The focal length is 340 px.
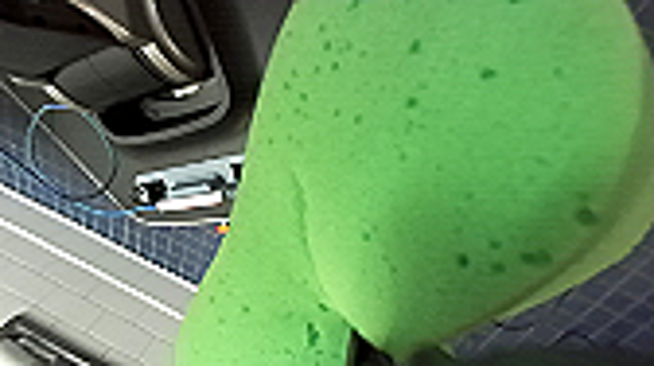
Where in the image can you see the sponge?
(430,177)

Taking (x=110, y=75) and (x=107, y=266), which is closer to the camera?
(x=110, y=75)

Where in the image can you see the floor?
(585, 321)

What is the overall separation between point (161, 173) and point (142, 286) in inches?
28.19

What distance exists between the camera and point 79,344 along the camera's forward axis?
90.6 centimetres

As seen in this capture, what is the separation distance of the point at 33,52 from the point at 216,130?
18.9 cm

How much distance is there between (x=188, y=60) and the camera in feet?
1.14

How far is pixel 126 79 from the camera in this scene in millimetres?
359

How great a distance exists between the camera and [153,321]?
39.08 inches

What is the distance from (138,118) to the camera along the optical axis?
1.597ft

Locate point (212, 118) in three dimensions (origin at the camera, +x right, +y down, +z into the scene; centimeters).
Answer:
(-12.7, -8.1, 40.8)

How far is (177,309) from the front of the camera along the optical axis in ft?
3.34

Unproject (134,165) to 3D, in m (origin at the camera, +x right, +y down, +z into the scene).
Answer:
(-0.268, -0.030, 0.496)

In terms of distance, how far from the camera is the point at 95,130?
19.46 inches

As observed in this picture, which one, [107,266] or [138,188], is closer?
[138,188]

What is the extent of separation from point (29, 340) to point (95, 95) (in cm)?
87.5

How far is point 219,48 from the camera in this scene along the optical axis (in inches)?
15.09

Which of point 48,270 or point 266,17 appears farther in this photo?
point 48,270

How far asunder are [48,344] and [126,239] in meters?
0.32
